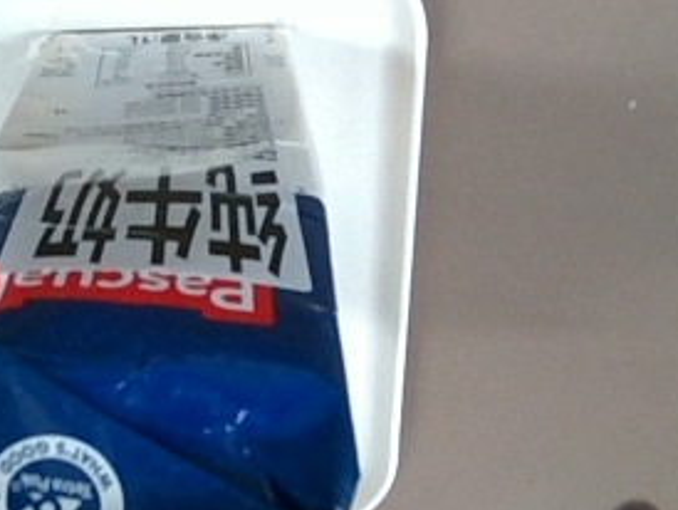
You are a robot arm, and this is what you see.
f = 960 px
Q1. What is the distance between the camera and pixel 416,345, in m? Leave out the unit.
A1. 0.338

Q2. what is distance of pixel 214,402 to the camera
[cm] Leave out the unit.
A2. 11.6

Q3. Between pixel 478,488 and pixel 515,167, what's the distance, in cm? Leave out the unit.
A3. 13.2

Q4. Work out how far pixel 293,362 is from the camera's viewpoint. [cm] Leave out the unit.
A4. 12.4

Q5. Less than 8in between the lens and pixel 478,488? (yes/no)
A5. no

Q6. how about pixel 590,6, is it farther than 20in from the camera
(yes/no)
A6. no

